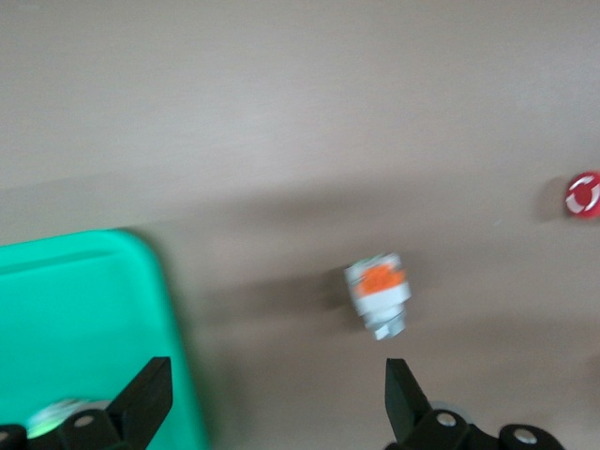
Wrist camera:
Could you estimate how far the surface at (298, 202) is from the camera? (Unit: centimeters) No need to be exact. 30
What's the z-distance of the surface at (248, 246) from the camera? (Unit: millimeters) 300
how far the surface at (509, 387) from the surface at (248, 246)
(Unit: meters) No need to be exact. 0.29
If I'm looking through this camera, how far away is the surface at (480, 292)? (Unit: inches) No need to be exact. 13
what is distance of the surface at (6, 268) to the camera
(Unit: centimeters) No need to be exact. 28
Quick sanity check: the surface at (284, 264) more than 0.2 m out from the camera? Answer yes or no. yes
